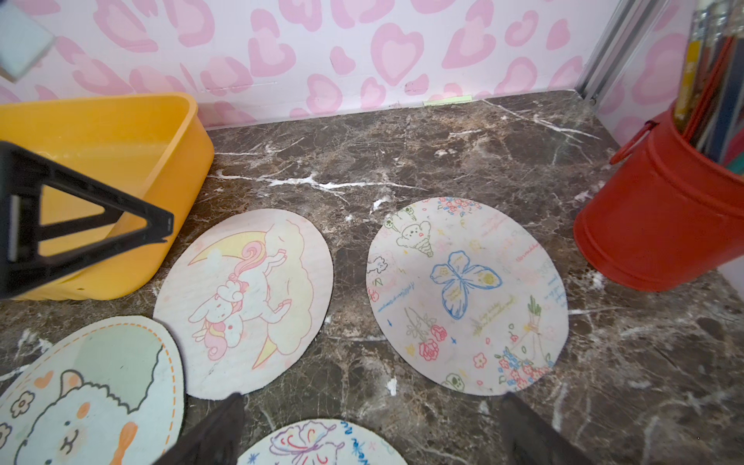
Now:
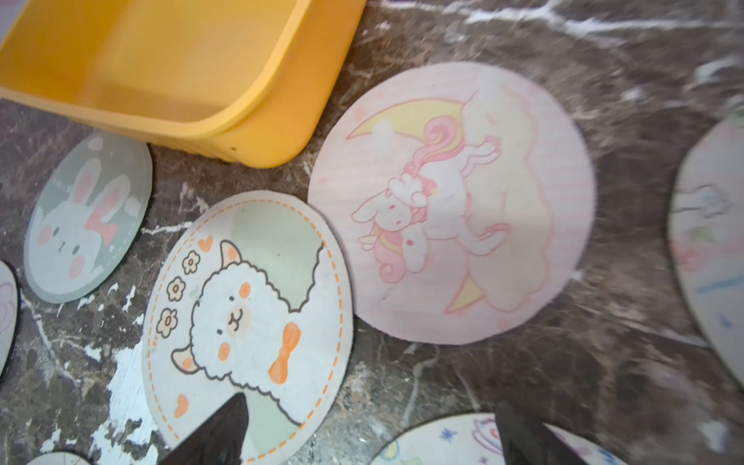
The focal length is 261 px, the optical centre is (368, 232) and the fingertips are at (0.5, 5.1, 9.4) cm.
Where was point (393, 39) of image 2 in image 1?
[225, 197]
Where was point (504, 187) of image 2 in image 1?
[288, 277]
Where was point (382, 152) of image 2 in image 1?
[214, 270]
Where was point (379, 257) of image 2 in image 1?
[208, 343]
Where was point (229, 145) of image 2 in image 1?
[76, 287]
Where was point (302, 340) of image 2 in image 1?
[138, 434]
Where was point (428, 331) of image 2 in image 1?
[241, 386]
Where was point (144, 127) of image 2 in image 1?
out of view
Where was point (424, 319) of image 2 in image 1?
[239, 378]
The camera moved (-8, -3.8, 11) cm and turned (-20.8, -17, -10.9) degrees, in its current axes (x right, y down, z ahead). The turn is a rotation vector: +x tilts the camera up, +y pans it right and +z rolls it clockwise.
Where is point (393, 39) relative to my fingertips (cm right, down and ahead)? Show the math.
Same point in image 1: (225, 197)
Lens distortion: small
Corrected for the turn = (225, 197) rotated by (20.8, 17, 10.9) degrees = (320, 80)
Shift in x = 320 - 393 = -73 px
Pixels from centre = 320 - 368 = -48 px
Depth = (focal length × move right - pixels from centre × move ahead) / shift = (261 × (-8) - (-48) × 11) / (-73) = (-2088 - (-528)) / (-73) = -1560 / (-73) = 21.4 cm
Right of the camera ≈ 2.0 cm
Down from the camera ≈ -14.8 cm
From the fingertips = (right, down, depth) - fingertips = (2.0, -14.8, 21.4) - (0.5, 5.1, 9.4) = (1.5, -19.9, 12.0) cm
Between the fingers? no
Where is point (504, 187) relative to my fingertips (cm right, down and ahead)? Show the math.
Same point in image 1: (288, 277)
Lens distortion: small
Corrected for the turn = (288, 277) rotated by (20.8, 17, 10.9) degrees = (370, 173)
Shift in x = 370 - 504 = -134 px
Pixels from centre = 370 - 368 = 2 px
Depth = (focal length × move right - pixels from centre × move ahead) / shift = (261 × (-8) - 2 × 11) / (-134) = (-2088 - 22) / (-134) = -2110 / (-134) = 15.7 cm
Right of the camera = (x - centre x) × depth / focal length = (504 - 368) × 15.7 / 261 = 8.2 cm
Down from the camera = (y - centre y) × depth / focal length = (187 - 232) × 15.7 / 261 = -2.7 cm
From the fingertips = (right, down, depth) - fingertips = (8.2, -2.7, 15.7) - (0.5, 5.1, 9.4) = (7.7, -7.8, 6.3) cm
Between the fingers? no
